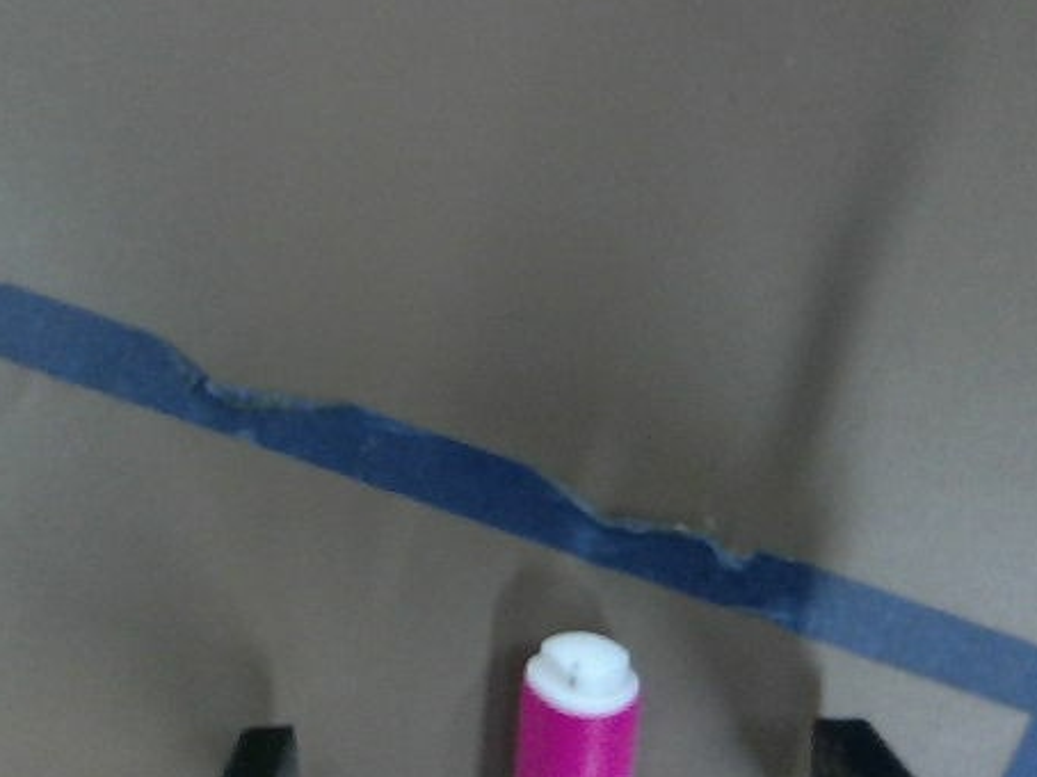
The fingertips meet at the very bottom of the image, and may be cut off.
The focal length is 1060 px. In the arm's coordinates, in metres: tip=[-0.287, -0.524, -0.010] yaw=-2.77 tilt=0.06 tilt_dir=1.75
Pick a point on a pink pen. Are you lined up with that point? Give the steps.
Pink pen: pixel (583, 691)
Going straight down, the gripper lands at: (553, 774)
Offset right in the image ≈ 0.002 m
Offset up in the image ≈ 0.023 m
Image right, in the arm's axes = (cos(yaw), sin(yaw)) = (cos(-2.77), sin(-2.77)) = (-0.932, -0.363)
Image up, in the arm's axes = (-sin(yaw), cos(yaw)) = (0.363, -0.932)
Move = offset right · image right + offset up · image up = 0.002 · (-0.932, -0.363) + 0.023 · (0.363, -0.932) = (0.006, -0.022) m
Goal = tip + move = (-0.287, -0.524) + (0.006, -0.022) = (-0.281, -0.546) m
Distance to move = √(0.006² + (-0.022)²) = 0.023 m
Lined up (within 0.02 m)? 0.023 ≥ 0.02, so no
